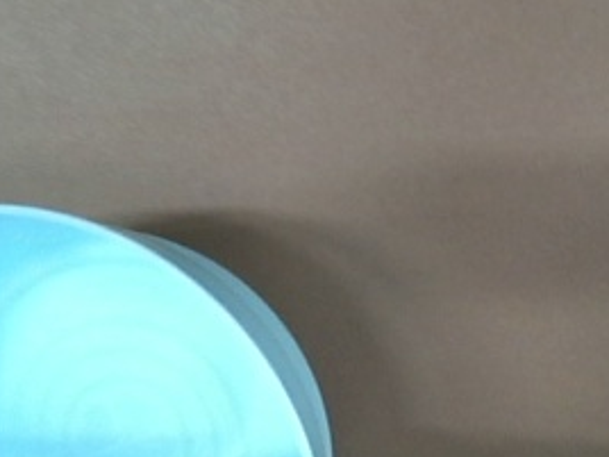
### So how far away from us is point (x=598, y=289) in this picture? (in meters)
0.194 meters.

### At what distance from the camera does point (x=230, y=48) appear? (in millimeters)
200 millimeters.

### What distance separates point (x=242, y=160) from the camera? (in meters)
0.203 meters.

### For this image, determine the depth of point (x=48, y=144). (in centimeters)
21.0 centimeters.

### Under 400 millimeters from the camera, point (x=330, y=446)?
Yes.

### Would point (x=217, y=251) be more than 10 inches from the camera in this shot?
No.

